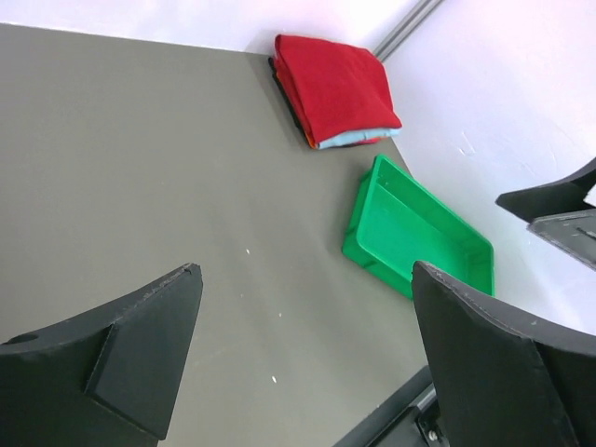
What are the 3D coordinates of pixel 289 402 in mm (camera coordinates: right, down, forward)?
(-19, 246, 493)

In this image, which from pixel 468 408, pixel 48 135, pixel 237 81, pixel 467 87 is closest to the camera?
pixel 468 408

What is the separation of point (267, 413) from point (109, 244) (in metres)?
0.297

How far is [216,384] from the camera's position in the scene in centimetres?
45.3

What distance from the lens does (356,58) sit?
0.783 metres

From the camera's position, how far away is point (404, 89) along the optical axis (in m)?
0.939

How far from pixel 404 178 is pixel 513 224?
0.277 meters

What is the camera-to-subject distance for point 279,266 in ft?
1.890

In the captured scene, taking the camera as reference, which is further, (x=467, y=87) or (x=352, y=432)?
(x=467, y=87)

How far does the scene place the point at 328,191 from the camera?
0.711 m

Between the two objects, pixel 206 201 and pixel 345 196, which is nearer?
pixel 206 201

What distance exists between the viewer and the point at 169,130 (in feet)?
1.884

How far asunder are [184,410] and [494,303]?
42.3 cm

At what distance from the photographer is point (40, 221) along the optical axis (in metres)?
0.425

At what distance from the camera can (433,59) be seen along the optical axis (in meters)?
0.866

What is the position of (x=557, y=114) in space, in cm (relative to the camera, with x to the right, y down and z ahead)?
(50.4, -21.4, 71.3)

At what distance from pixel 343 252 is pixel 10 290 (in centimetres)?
47.6

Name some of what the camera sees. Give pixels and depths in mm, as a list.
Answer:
- light blue cloth shirt [346, 140]: 736 mm
- red cloth shirt [335, 84]: 724 mm
